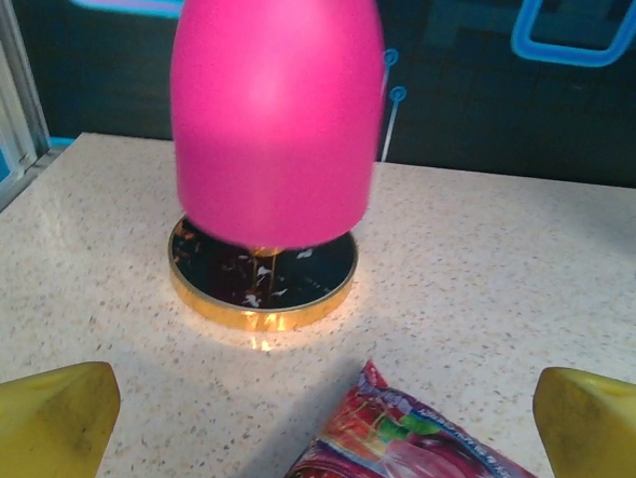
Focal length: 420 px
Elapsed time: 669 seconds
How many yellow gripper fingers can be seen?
Two
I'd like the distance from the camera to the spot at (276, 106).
5.2 in.
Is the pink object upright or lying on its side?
The pink object is upright.
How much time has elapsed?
669 seconds
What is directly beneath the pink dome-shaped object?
A round, dark base with a gold rim is beneath it.
